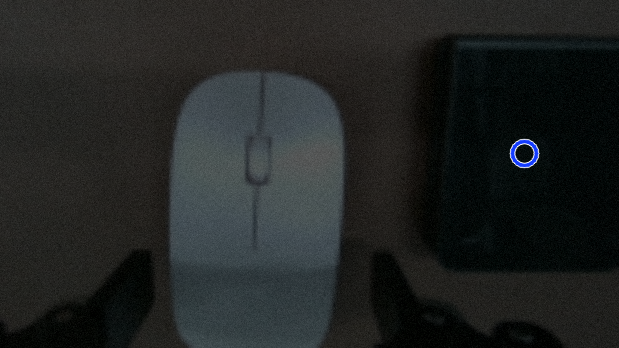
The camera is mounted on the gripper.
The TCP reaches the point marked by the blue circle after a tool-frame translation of 8.8 cm to the right, 5.6 cm up and 2.7 cm back.
